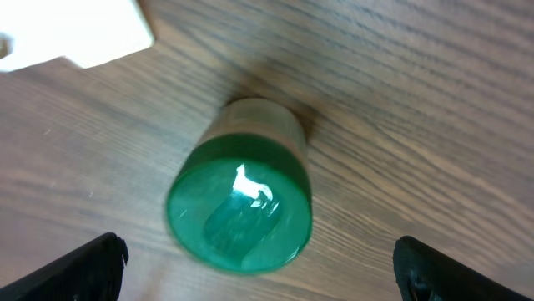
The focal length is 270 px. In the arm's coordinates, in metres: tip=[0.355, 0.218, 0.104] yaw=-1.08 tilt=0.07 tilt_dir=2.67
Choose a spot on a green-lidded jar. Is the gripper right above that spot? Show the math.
Green-lidded jar: pixel (239, 200)
Spot straight below the gripper: (267, 211)
Offset right in the image ≈ -0.012 m
Offset up in the image ≈ 0.005 m
Image right, in the arm's axes = (cos(yaw), sin(yaw)) = (cos(-1.08), sin(-1.08)) = (0.471, -0.882)
Image up, in the arm's axes = (-sin(yaw), cos(yaw)) = (0.882, 0.471)
Move = offset right × image right + offset up × image up = -0.012 × (0.471, -0.882) + 0.005 × (0.882, 0.471) = (-0.001, 0.013) m
Goal = tip + move = (0.355, 0.218) + (-0.001, 0.013) = (0.354, 0.231) m
Length of the move = √((-0.001)² + 0.013²) = 0.013 m
Lined up (within 0.02 m)? 0.013 < 0.02, so yes
